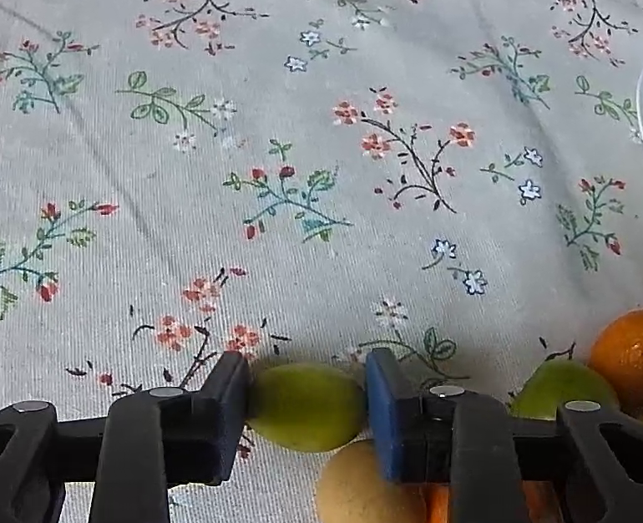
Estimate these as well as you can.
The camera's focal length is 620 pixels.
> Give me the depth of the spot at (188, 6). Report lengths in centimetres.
It's about 25.0 centimetres away.
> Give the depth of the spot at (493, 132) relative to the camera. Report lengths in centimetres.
Estimated at 23.9 centimetres.
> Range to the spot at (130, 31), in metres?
It's 0.235 metres away.
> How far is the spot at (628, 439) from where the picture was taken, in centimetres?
The spot at (628, 439) sits about 8.5 centimetres away.
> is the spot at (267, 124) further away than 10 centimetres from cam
yep
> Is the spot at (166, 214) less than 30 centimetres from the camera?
yep
